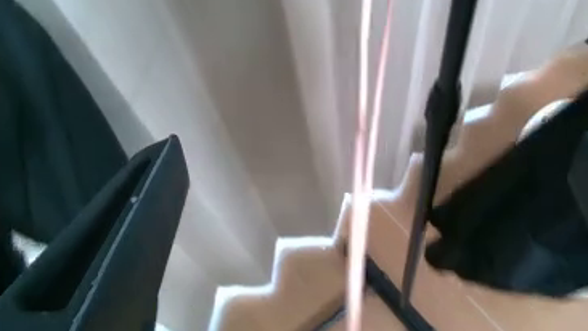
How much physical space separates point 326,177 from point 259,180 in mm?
141

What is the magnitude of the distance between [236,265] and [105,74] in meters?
0.652

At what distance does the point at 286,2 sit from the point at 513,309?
0.902 meters

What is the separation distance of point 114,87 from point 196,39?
0.166 metres

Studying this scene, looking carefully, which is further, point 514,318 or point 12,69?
point 514,318

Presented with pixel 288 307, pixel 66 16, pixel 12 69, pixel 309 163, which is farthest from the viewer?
pixel 288 307

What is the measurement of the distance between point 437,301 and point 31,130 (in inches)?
40.26

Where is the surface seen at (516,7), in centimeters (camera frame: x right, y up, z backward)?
(47.0, 33.6, -106.9)

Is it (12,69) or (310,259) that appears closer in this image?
(12,69)

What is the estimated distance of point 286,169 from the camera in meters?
1.014

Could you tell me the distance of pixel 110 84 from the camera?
578mm

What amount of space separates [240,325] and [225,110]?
24.26 inches

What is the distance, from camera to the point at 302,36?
0.701 meters

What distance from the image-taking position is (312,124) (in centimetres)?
88.5

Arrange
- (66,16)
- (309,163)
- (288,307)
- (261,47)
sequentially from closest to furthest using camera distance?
(66,16) → (261,47) → (309,163) → (288,307)

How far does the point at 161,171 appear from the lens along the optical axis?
0.137 m

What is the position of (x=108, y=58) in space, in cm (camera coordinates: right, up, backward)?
(-18.9, 11.0, -55.8)

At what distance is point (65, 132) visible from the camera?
435mm

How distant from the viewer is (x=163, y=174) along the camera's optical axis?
0.138m

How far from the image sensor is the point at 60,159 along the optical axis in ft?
1.405

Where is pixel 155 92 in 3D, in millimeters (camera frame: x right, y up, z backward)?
(-167, 89, -656)

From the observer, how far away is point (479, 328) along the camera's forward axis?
1.152 meters

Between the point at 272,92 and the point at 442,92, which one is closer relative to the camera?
the point at 442,92
